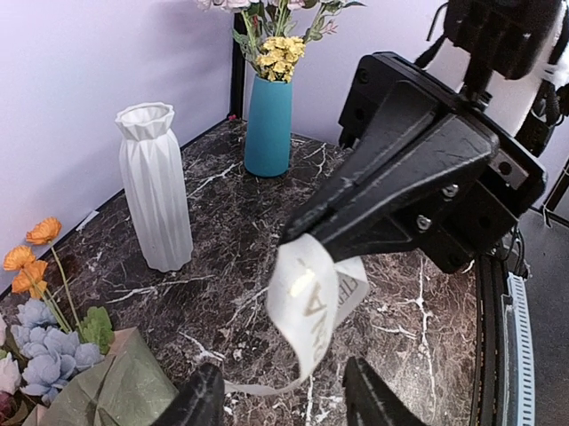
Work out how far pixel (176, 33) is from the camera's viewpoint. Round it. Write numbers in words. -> Fifty-six centimetres
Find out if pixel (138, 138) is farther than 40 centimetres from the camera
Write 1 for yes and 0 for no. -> 0
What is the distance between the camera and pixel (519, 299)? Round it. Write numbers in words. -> Forty-four centimetres
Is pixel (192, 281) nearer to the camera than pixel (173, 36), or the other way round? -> Pixel (192, 281)
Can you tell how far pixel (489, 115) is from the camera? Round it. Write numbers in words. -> Eleven centimetres
